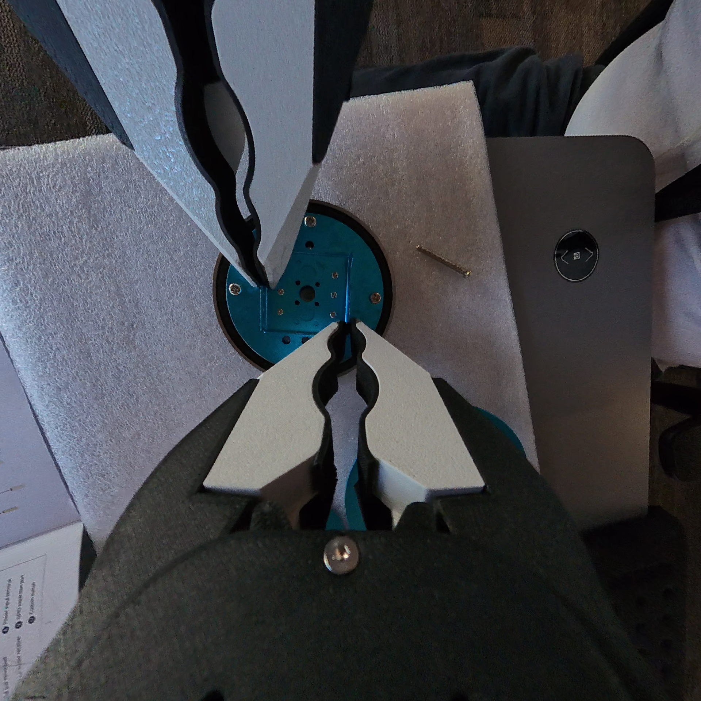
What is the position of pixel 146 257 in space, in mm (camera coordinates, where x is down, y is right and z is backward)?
(-49, -107, -155)

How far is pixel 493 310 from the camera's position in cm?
19.1

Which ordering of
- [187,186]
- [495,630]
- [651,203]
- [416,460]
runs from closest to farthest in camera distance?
[495,630] < [416,460] < [187,186] < [651,203]

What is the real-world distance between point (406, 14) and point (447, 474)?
1246 millimetres

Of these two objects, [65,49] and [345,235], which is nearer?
[65,49]

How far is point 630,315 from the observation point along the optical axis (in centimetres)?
21.3

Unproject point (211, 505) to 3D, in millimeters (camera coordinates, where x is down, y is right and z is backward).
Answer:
(32, -29, -61)

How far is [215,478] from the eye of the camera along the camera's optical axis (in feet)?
0.219

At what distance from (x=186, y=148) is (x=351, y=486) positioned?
0.579 feet

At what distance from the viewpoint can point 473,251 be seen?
185 mm

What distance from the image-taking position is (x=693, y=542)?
122.5 cm

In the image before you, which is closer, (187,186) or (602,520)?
(187,186)

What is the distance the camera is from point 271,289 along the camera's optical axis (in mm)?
149

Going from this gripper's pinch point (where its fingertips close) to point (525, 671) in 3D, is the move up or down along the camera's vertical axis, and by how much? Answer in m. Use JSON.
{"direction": "down", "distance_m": 0.057}

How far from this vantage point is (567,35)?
35.78 inches

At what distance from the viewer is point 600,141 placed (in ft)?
0.637

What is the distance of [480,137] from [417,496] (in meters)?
0.206

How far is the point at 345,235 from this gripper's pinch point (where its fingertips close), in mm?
45

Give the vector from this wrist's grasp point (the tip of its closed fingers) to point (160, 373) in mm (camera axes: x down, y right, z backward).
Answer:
(27, -104, -10)

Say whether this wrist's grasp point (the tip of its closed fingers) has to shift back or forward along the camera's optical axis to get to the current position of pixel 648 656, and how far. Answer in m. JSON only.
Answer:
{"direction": "forward", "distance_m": 0.068}

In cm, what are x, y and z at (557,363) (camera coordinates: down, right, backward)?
(0.9, 14.6, -20.7)

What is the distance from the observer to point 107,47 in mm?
76

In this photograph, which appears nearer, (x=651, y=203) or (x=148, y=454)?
(x=148, y=454)

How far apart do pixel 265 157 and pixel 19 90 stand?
1116 mm

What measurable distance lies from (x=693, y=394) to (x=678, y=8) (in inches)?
19.45

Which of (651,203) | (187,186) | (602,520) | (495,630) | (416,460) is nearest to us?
(495,630)

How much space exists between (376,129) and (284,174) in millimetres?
104
